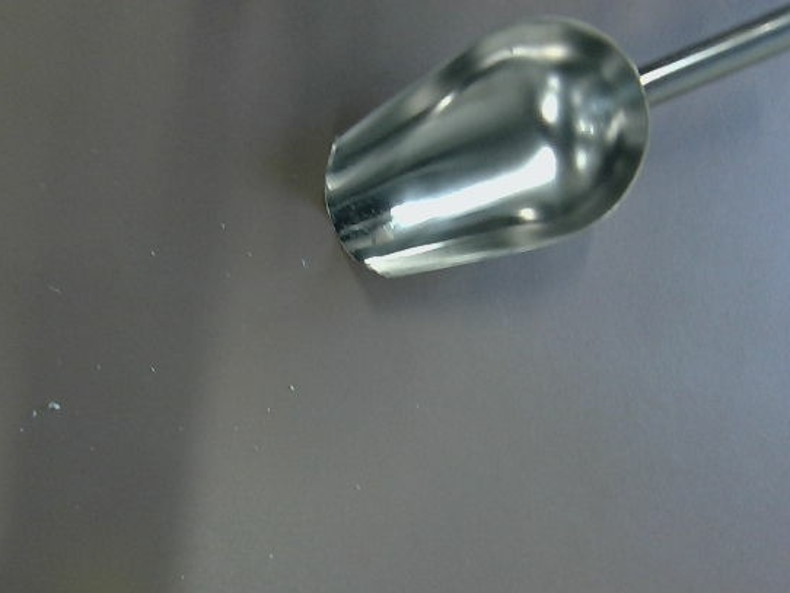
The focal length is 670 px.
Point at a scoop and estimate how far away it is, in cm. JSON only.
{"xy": [490, 144], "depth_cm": 31.4}
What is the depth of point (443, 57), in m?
0.339
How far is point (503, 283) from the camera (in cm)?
34.6
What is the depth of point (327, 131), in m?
0.338
